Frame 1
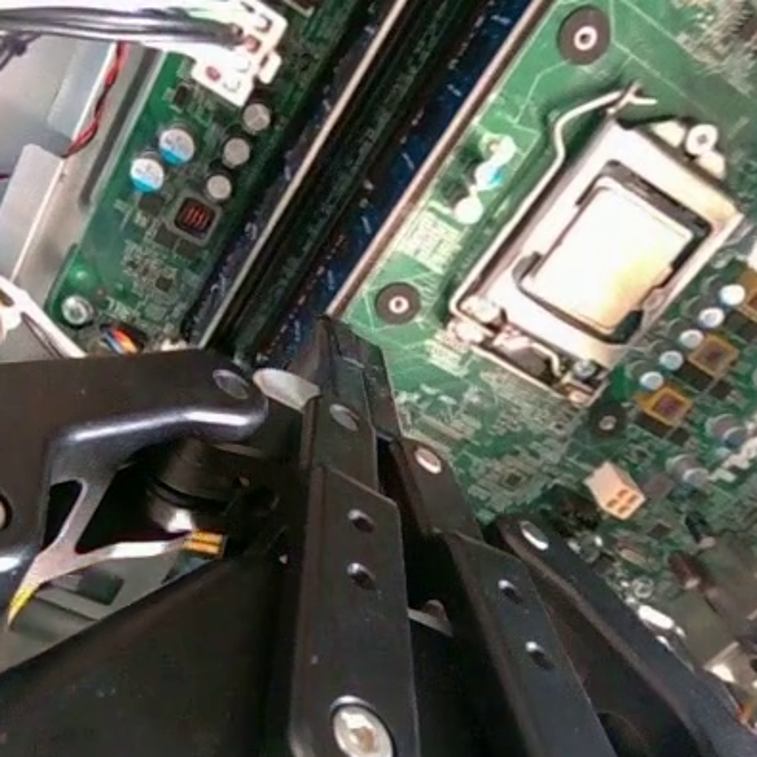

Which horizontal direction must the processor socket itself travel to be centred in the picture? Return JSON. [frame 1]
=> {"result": "left"}
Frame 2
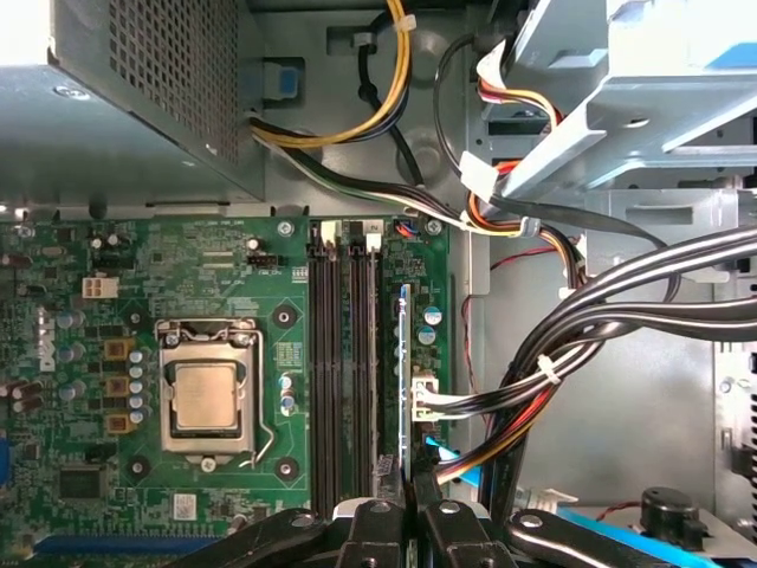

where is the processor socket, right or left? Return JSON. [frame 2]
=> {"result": "left"}
